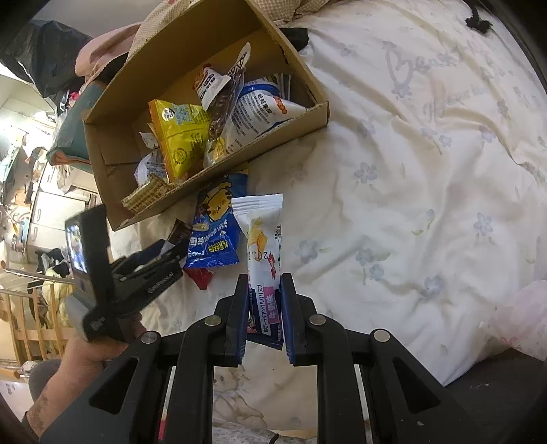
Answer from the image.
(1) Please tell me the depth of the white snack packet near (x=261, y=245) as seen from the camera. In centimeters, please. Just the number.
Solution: 11.4
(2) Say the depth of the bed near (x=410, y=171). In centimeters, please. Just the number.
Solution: 14.9
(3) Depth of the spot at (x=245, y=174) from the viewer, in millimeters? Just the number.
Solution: 231
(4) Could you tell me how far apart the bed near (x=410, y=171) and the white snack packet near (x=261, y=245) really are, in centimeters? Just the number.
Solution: 14.8
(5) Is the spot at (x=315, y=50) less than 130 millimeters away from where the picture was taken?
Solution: nope
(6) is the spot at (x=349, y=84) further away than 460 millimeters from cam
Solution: nope
